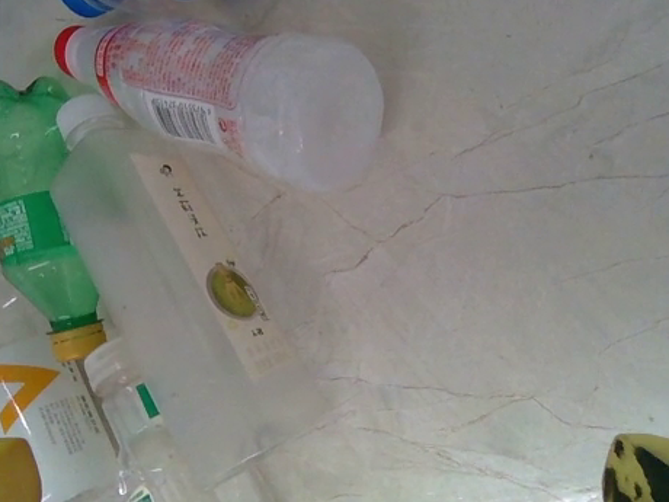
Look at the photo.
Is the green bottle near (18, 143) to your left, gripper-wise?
yes

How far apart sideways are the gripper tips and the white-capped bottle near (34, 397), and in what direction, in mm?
165 left

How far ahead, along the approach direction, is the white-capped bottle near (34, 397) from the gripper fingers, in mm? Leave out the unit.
194

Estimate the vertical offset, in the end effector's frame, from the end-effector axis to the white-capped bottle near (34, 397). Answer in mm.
153 down

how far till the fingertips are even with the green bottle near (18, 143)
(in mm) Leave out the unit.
234

